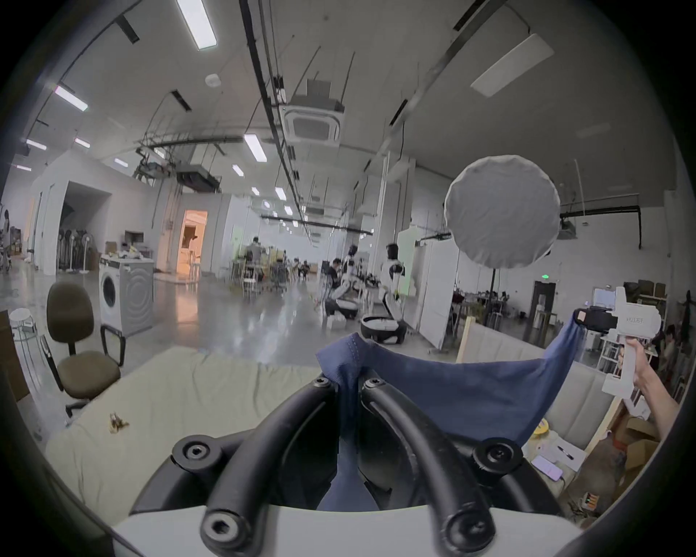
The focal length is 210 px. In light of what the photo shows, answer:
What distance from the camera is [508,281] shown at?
7.26 m

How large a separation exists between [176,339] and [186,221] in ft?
19.70

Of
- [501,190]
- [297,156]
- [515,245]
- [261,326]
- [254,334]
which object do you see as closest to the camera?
[501,190]

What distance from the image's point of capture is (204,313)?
3.01 m

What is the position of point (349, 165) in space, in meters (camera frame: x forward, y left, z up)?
(6.907, -0.029, 4.215)

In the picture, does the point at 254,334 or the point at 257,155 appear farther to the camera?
the point at 257,155

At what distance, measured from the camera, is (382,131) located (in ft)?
16.04

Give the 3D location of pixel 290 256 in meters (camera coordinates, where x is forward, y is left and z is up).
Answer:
(7.183, 2.062, 0.804)

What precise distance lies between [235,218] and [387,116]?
584.0 cm

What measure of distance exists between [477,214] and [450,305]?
1964mm

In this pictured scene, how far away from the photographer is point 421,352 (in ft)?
9.23

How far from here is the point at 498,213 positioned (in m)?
1.05

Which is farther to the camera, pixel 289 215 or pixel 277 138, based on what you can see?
pixel 289 215

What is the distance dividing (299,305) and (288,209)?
4.09 meters

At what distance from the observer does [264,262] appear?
20.090 feet

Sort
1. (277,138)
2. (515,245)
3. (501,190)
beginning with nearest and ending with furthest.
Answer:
1. (501,190)
2. (515,245)
3. (277,138)

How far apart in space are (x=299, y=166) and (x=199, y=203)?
4.05m

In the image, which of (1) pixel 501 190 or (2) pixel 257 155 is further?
(2) pixel 257 155

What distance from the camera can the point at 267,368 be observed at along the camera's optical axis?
1.03 metres

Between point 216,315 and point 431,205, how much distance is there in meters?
7.24

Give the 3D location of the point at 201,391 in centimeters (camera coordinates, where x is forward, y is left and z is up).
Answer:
(66.3, 64.2, -49.2)

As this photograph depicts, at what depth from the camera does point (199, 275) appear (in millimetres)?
5663

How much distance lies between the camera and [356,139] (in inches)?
215.31
